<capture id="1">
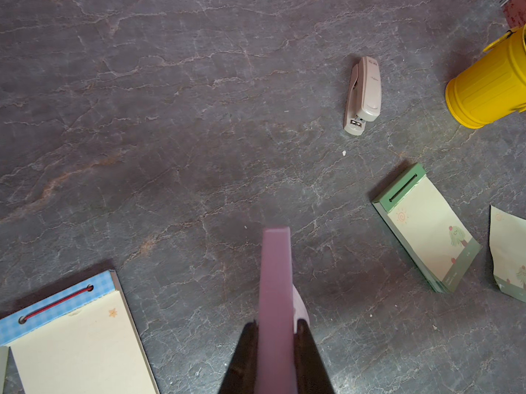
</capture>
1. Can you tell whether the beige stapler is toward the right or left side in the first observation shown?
right
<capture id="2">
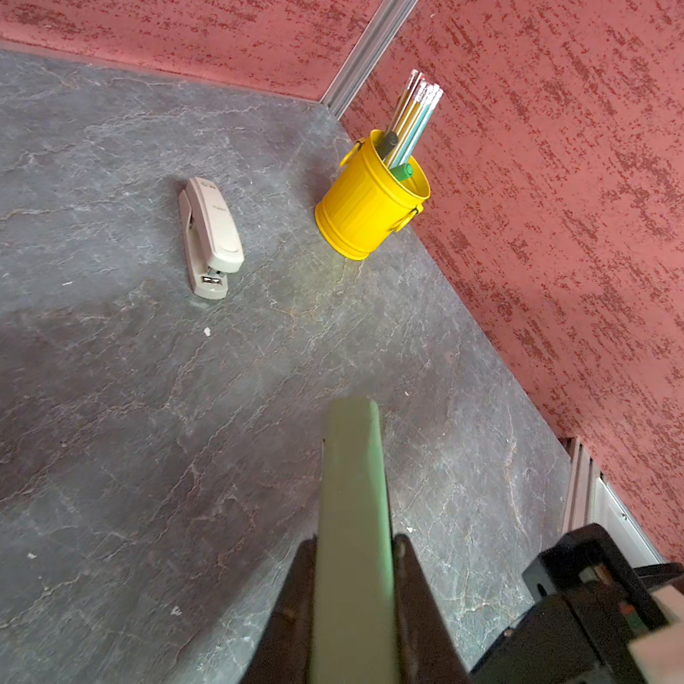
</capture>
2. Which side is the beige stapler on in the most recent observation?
left
